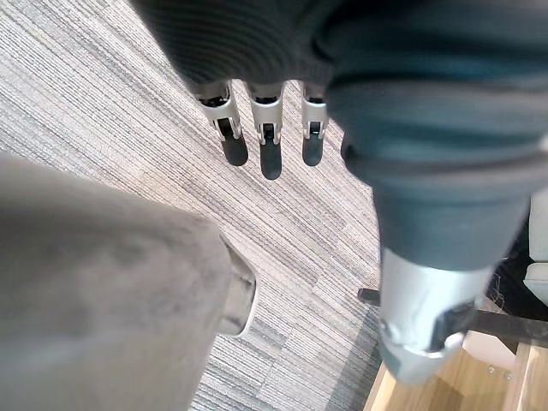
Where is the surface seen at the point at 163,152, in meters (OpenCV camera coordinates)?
(-0.174, -0.087, 0.382)

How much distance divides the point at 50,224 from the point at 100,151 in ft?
1.082

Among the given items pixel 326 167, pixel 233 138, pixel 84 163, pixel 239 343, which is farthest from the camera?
pixel 326 167

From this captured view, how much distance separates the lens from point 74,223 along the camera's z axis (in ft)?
0.273

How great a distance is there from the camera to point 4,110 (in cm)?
30.6

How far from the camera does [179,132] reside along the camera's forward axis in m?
0.395

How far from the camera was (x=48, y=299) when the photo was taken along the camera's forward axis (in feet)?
0.218

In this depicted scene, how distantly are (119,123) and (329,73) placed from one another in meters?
0.393

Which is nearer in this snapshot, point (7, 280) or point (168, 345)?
point (7, 280)

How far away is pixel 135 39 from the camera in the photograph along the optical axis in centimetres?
38.0

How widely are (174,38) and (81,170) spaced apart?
1.169ft

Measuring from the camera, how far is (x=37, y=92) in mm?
322

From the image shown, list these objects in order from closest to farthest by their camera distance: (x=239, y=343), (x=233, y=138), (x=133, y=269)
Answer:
(x=133, y=269) → (x=233, y=138) → (x=239, y=343)

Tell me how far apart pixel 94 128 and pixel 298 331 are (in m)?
0.436

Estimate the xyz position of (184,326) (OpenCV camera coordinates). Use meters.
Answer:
(-0.035, 0.042, 0.095)

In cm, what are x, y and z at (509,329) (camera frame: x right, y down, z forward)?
(26.9, 13.8, 30.4)

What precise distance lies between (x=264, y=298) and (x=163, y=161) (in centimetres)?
26.6

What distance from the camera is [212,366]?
15.15 inches

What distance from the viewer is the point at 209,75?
0.077 meters

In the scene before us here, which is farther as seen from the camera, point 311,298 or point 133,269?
point 311,298

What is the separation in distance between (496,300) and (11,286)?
94.5cm

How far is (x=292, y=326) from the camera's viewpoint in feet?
1.464

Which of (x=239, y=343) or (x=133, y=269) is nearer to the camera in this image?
(x=133, y=269)
